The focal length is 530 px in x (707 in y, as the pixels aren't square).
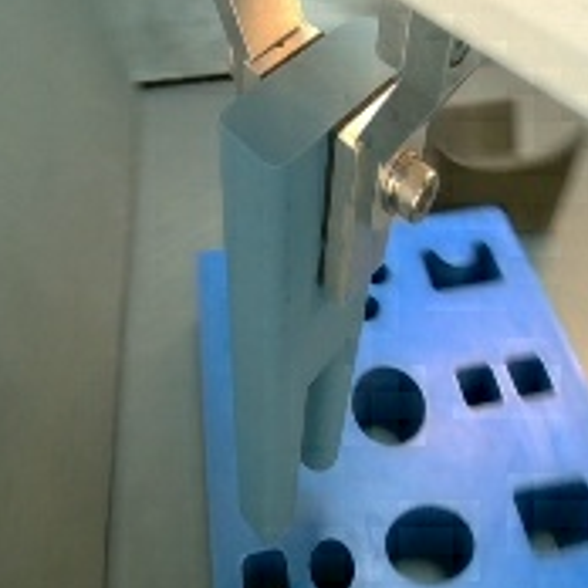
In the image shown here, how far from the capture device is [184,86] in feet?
1.941

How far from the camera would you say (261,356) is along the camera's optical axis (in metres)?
0.153

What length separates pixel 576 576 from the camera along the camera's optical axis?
255 mm

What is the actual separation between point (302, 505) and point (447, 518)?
0.255 feet

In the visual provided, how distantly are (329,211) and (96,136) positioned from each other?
405mm

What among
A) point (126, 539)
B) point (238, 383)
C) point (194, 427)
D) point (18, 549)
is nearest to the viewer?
point (238, 383)

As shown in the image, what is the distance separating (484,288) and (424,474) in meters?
0.121

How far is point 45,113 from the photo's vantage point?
432 mm

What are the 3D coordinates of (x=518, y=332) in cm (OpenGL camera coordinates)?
(14.3, -1.9, -34.0)

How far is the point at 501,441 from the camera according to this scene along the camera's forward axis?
0.297 m

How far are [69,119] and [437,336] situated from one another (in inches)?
13.15

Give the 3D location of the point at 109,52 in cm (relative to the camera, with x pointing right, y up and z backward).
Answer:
(-19.5, 19.1, -56.6)

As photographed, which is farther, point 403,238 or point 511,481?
point 403,238

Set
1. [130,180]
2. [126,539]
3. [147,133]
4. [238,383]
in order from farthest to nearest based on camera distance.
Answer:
[147,133]
[130,180]
[126,539]
[238,383]

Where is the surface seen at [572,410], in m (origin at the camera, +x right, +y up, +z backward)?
(0.162, -0.051, -0.308)

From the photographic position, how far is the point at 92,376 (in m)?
0.354

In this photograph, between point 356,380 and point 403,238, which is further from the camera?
point 403,238

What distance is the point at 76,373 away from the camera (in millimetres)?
344

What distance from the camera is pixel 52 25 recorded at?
0.494 meters

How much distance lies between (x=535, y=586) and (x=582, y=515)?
0.188ft

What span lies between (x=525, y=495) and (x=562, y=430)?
0.039m

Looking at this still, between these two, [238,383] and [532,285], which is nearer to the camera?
[238,383]

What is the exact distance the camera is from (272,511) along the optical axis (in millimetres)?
209
